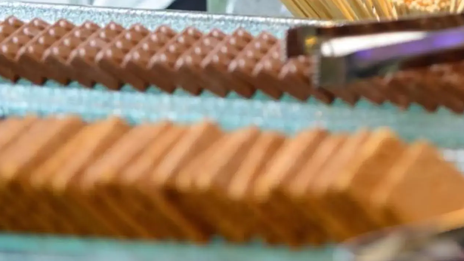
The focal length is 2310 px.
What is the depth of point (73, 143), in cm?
110.1
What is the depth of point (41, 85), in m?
1.193
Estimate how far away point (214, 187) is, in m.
1.053
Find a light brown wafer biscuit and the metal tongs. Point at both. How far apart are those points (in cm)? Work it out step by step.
Light brown wafer biscuit: at (67, 176), depth ~ 106.8 cm
Metal tongs: at (425, 40), depth ~ 116.7 cm
Gap across the image ~ 17.6 cm
Depth gap = 116.7 - 106.8 = 9.9 cm
Straight-line distance = sqrt(gap across the image**2 + depth gap**2) = sqrt(17.6**2 + 9.9**2) = 20.2 cm
